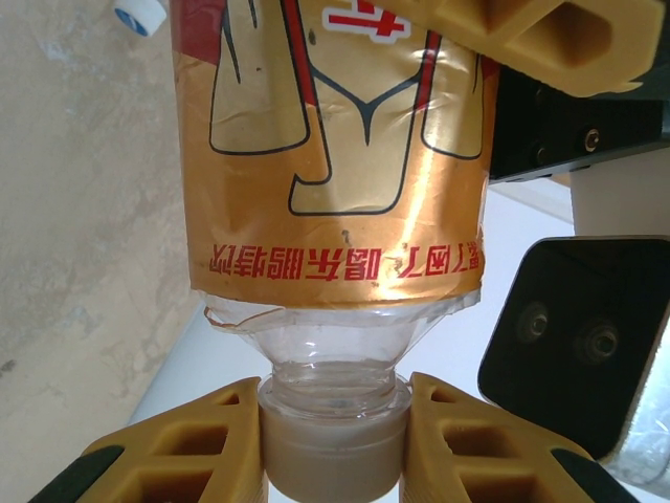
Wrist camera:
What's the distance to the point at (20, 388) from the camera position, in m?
About 0.393 m
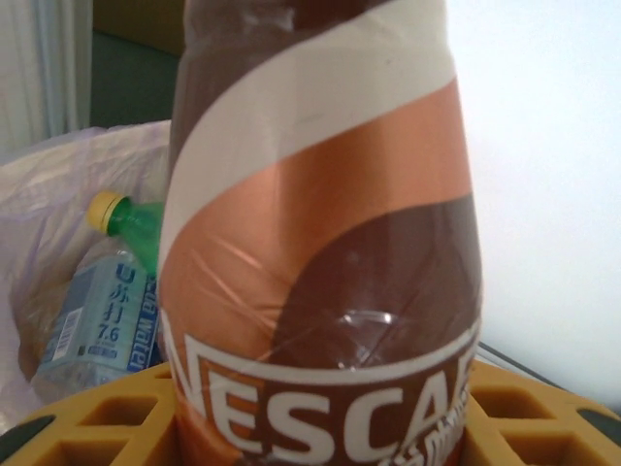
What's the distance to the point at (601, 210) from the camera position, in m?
About 0.510 m
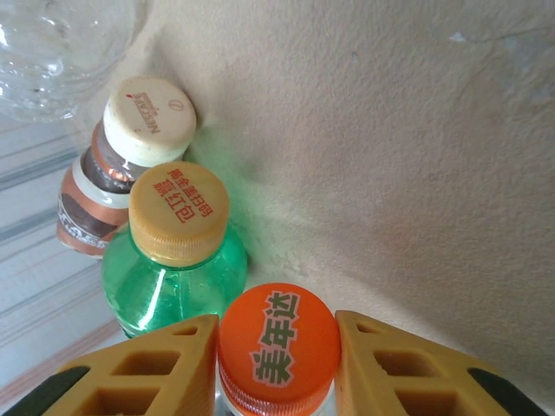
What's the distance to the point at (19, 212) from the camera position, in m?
About 0.521 m
